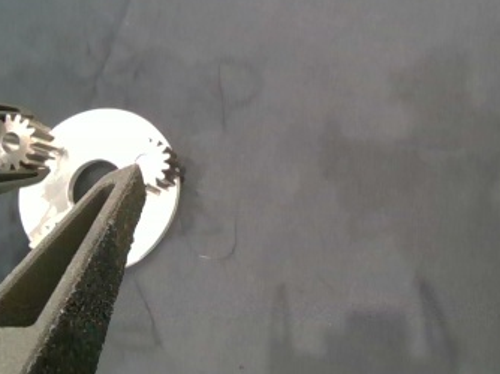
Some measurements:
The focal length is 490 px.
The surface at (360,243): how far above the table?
About 0.0 cm.
